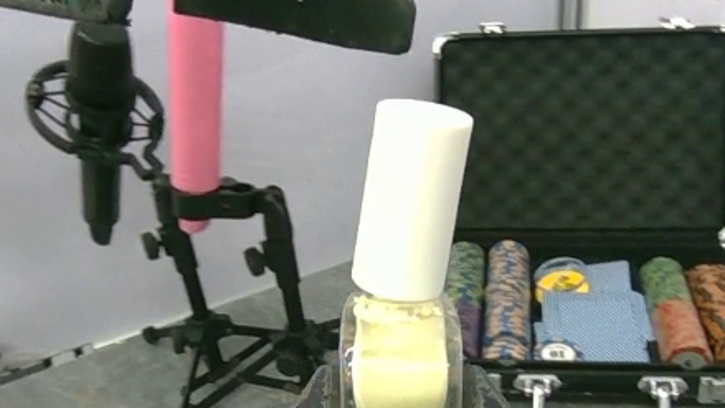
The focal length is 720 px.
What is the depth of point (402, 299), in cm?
12.0
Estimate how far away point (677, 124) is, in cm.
70.8
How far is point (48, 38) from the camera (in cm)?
62.1
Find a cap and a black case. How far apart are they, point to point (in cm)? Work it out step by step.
Cap: at (420, 144), depth ≈ 10.9 cm
Black case: at (600, 106), depth ≈ 71.5 cm
Gap across the image ≈ 25.2 cm
Depth gap = 71.5 − 10.9 = 60.6 cm
Total distance = √(gap across the image² + depth gap²) = √(25.2² + 60.6²) = 65.6 cm
